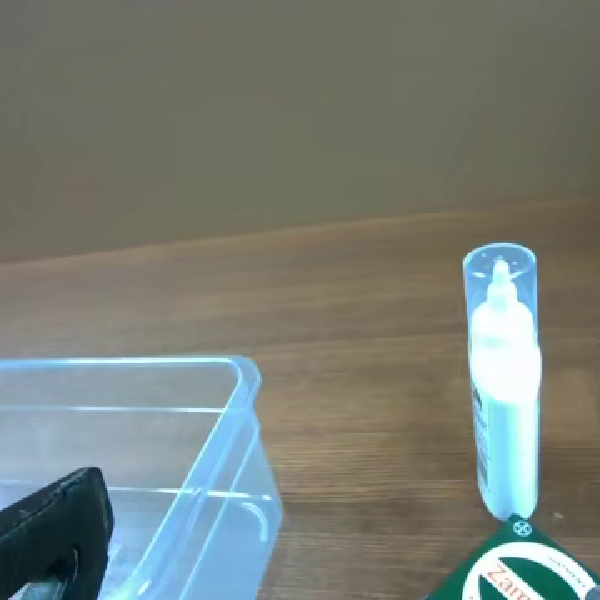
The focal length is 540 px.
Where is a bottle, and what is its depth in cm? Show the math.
Position in the image: (509, 367)
Edges: (472, 383), (539, 379)
Apparent size = sqrt((539 - 472)^2 + (383 - 379)^2) = 67 px
Physical size: about 2.7 cm
Depth = focal length * physical size / apparent size = 540 * 2.7 / 67 = 21.8 cm
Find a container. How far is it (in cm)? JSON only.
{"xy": [9, 422], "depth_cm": 31.5}
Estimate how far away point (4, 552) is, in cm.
6.7
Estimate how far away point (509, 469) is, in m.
0.24
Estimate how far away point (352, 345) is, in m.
0.42
